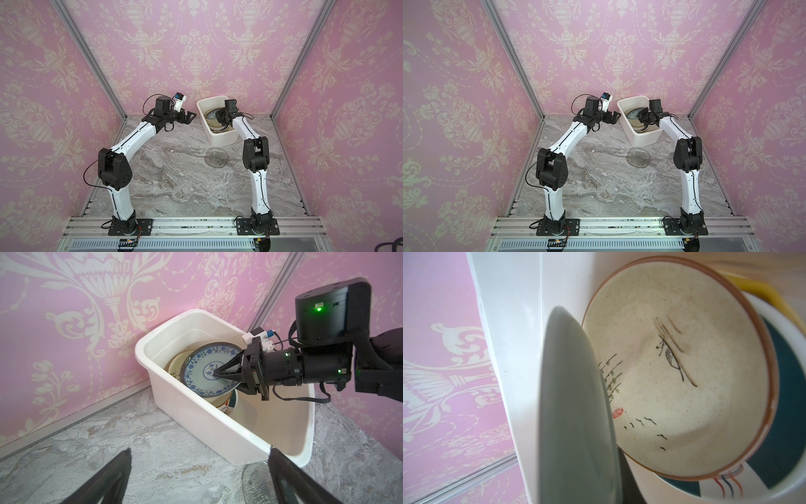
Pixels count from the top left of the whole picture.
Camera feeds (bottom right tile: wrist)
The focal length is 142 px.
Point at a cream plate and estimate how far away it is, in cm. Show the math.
Pixel: (676, 371)
Edges: (607, 388), (760, 343)
Span in the image = sqrt((760 - 607)^2 + (388 - 343)^2) = 159 px
Actual span: about 14.4 cm
Depth = focal length * actual span / span in the image = 142 * 14.4 / 159 = 12.9 cm
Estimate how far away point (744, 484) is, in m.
0.100
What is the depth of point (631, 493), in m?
0.059
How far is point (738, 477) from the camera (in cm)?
10.3
